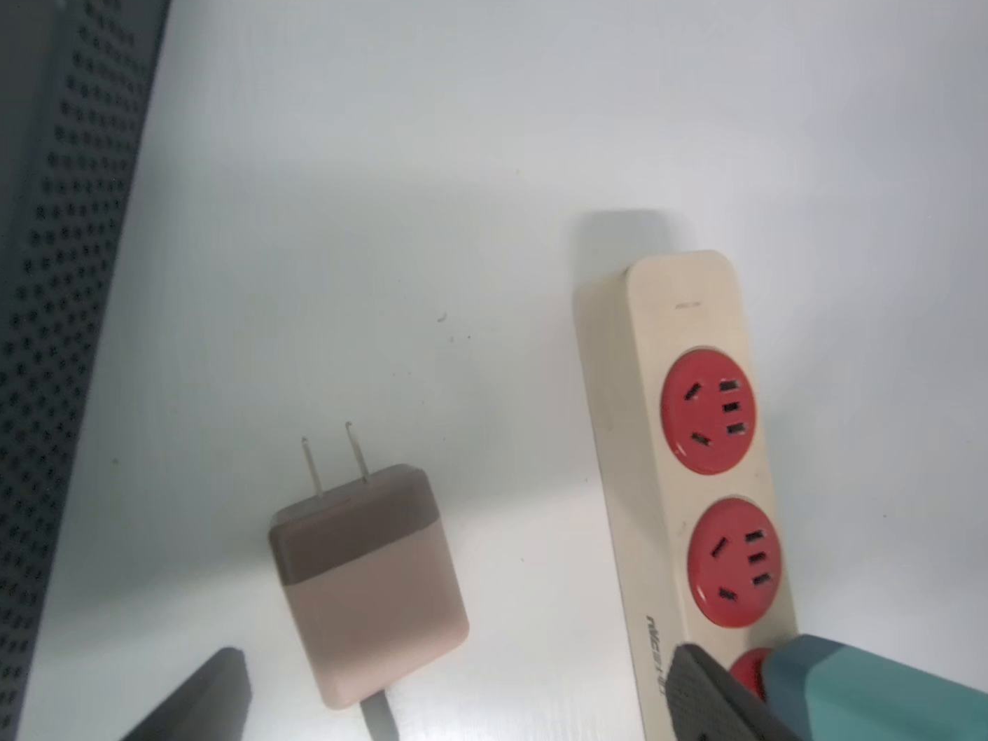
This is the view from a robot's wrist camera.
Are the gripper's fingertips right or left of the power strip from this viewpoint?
left
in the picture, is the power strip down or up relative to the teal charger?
up
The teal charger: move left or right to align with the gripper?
left
